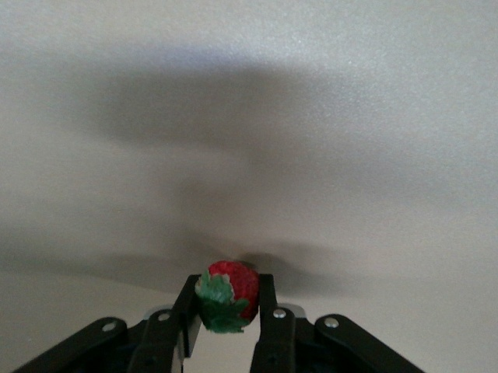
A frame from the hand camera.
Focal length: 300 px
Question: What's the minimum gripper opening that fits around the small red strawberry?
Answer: 1.1 inches

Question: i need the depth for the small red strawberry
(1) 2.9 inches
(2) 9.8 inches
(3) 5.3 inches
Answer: 3

